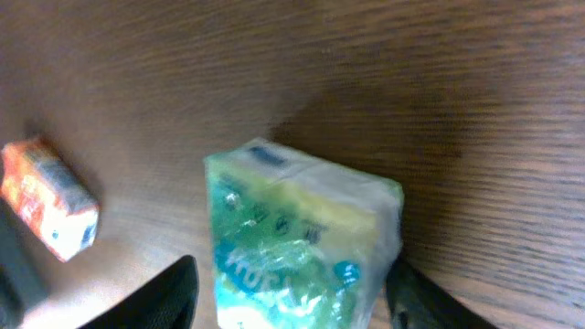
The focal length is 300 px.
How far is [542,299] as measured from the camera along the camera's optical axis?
0.074 meters

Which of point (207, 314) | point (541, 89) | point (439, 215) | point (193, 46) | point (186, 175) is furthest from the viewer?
point (207, 314)

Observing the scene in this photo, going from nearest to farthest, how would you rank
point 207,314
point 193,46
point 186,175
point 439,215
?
point 439,215 < point 193,46 < point 186,175 < point 207,314

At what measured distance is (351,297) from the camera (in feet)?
0.225

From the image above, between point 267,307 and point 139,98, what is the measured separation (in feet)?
0.347

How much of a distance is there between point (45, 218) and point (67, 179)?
31 mm

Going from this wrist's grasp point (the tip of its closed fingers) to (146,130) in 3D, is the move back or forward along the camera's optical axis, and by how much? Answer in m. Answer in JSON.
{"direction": "forward", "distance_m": 0.045}

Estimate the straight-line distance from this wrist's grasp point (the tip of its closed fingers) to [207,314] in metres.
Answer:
0.109

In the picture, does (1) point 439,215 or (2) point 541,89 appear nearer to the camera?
(2) point 541,89

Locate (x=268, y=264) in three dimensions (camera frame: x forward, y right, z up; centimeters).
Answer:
(7.7, -0.6, -2.6)

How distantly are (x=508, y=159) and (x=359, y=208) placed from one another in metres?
0.036

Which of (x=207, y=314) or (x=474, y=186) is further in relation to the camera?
(x=207, y=314)

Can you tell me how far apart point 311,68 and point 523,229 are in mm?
67

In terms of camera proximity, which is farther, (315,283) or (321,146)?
(321,146)

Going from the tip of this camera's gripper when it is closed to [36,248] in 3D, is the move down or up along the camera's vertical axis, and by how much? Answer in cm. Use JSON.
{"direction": "down", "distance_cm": 6.6}

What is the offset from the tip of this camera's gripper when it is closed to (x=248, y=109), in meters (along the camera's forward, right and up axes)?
(0.007, -0.014, 0.054)

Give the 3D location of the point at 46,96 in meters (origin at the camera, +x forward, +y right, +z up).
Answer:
(0.185, -0.154, 0.042)

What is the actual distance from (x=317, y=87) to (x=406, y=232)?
5.0 centimetres

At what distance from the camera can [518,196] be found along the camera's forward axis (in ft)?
0.225

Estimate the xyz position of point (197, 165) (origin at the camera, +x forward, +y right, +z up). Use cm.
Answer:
(12.8, -4.0, -0.1)

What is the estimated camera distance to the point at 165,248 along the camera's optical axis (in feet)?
0.567

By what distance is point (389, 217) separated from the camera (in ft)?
0.245

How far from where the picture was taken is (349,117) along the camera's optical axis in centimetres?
8.3

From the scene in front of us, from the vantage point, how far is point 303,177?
0.077m

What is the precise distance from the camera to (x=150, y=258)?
0.190 m

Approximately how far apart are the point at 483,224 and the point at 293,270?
0.162 ft

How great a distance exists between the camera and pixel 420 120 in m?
0.074
